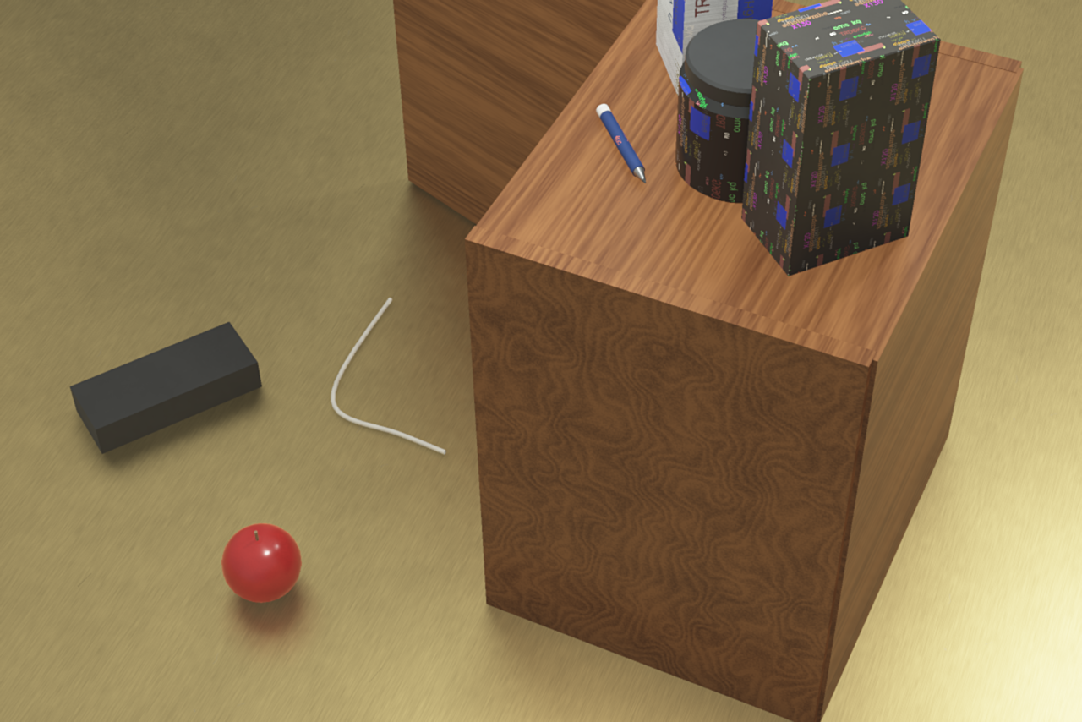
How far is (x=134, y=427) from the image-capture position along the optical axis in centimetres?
169.0

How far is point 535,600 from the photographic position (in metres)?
1.53

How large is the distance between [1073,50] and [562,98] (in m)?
0.71

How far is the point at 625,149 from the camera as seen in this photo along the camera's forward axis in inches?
52.32

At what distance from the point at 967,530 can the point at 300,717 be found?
581 mm

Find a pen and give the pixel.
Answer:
(621, 142)

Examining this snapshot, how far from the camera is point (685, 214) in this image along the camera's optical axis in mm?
1293

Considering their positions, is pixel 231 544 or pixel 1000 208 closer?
pixel 231 544

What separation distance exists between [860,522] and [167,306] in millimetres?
772

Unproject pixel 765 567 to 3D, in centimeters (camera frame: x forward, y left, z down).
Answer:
(137.0, -16.2, 14.9)

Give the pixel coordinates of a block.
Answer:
[166, 386]

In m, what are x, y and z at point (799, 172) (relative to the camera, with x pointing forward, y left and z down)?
(1.184, -0.161, -0.117)

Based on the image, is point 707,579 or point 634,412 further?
point 707,579

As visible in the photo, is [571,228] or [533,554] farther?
[533,554]

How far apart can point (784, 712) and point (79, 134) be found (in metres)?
1.00

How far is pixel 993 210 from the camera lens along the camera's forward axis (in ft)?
4.90

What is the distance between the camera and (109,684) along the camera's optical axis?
4.977ft

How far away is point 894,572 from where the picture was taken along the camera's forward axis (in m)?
1.58

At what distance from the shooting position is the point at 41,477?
5.485 feet
